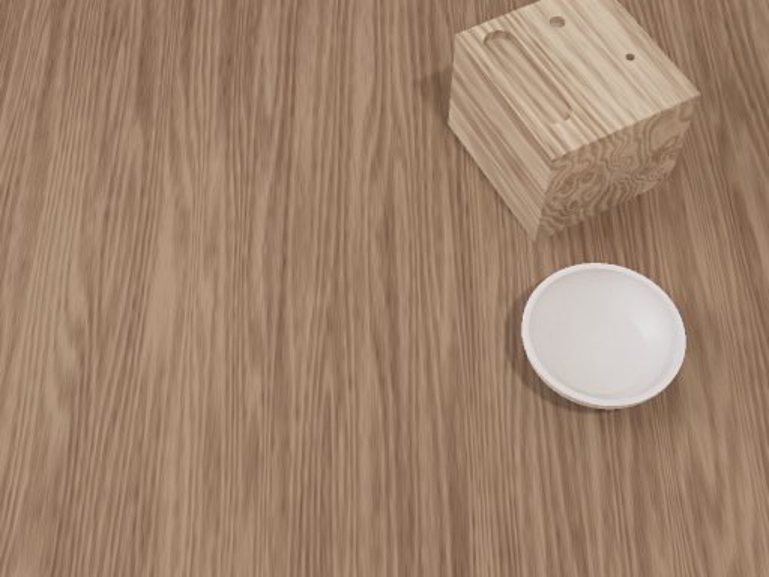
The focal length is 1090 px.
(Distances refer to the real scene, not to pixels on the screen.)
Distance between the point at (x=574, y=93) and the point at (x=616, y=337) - 13 cm
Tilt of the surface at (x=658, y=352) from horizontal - 44°
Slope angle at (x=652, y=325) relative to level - 45°
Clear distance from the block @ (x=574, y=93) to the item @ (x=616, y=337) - 3 cm
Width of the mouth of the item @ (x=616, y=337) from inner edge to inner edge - 7 cm
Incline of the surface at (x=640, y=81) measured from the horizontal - 0°
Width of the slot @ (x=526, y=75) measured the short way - 2 cm
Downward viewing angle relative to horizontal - 59°
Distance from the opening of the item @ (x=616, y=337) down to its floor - 2 cm
